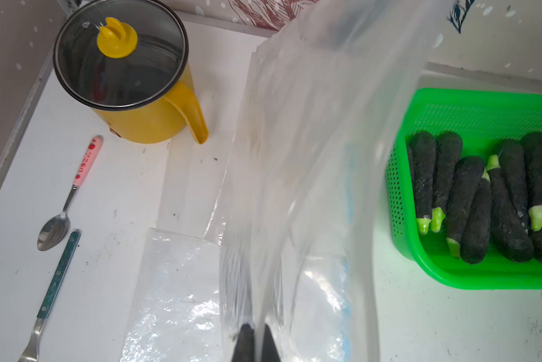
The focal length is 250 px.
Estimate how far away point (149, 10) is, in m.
0.35
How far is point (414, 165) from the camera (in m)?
0.42
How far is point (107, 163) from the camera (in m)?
0.42
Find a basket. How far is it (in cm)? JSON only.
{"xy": [488, 118], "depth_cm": 41.3}
